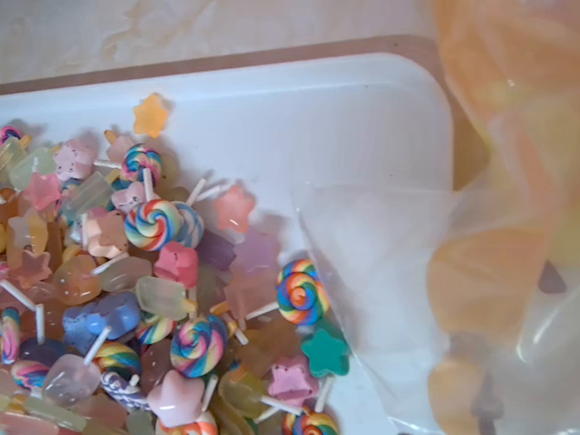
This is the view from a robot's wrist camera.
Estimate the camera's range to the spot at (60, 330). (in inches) Maybe 7.3 in.
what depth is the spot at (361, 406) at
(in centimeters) 17.8 cm.
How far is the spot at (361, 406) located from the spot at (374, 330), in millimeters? Looks like 33 mm.
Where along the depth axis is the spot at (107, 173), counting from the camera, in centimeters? I'd say 22.6 cm.
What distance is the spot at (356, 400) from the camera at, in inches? I'd estimate 7.0 in.
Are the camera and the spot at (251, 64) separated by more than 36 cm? Nope.
